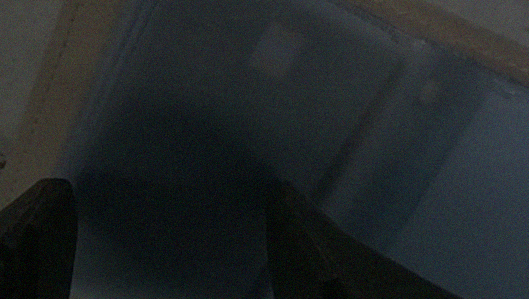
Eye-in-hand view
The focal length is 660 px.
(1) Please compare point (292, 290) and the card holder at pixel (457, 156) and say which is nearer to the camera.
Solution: point (292, 290)
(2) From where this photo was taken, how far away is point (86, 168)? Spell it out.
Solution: sixteen centimetres
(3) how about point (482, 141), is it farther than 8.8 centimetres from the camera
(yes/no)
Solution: yes
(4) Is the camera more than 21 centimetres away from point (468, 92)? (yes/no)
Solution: no
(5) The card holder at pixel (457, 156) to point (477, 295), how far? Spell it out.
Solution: four centimetres
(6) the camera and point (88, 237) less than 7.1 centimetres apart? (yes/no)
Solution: no
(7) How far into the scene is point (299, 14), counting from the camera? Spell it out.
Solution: fifteen centimetres
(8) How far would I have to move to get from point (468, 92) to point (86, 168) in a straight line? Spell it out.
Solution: nine centimetres
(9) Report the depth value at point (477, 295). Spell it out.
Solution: seventeen centimetres
